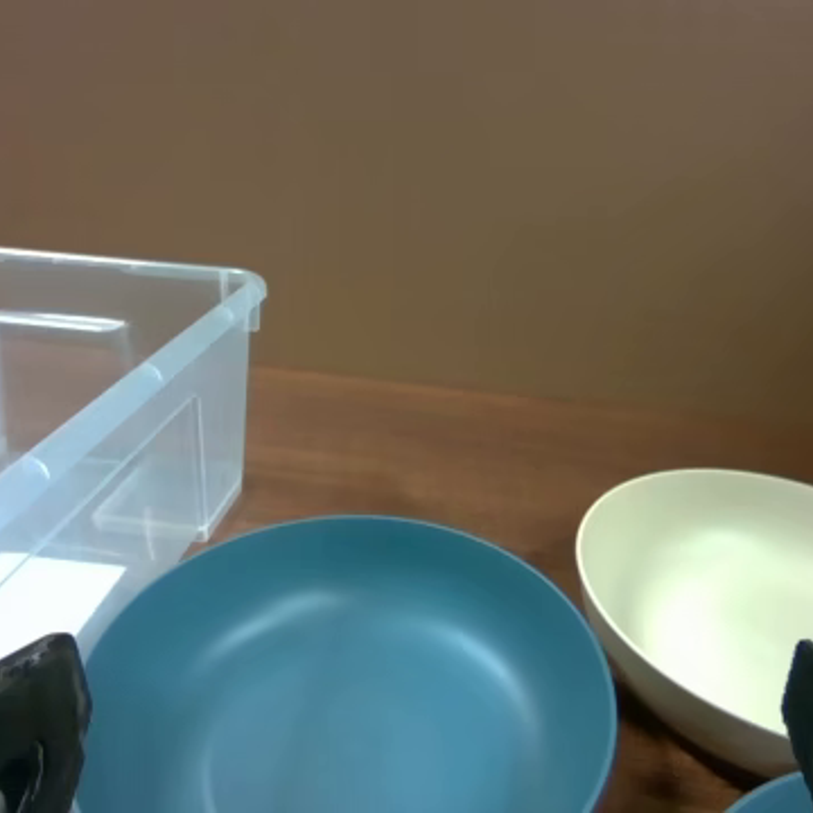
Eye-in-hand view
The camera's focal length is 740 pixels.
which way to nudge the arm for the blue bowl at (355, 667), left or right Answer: I'd say left.
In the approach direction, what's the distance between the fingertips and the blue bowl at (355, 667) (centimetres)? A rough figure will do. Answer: About 18 cm, forward only.
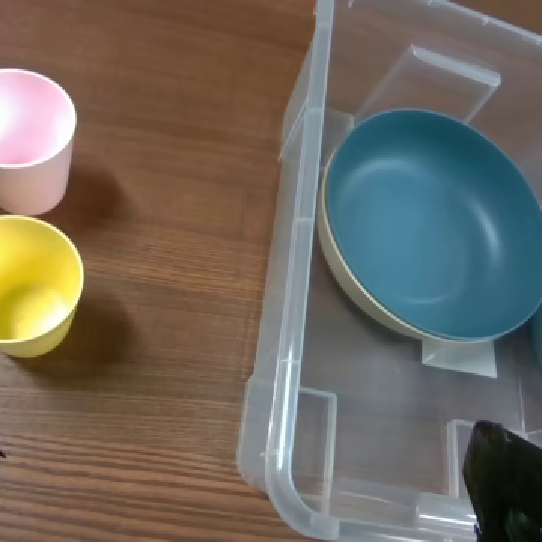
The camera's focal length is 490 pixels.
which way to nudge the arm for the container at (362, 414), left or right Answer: I'd say right.
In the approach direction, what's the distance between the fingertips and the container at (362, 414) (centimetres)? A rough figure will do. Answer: About 22 cm, forward only.
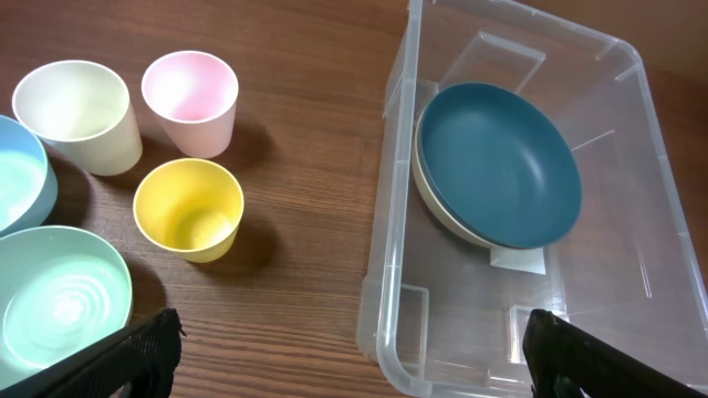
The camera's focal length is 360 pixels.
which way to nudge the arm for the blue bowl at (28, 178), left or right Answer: I'd say left.
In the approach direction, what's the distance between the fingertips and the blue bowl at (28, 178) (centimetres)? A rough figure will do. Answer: About 22 cm, forward only.
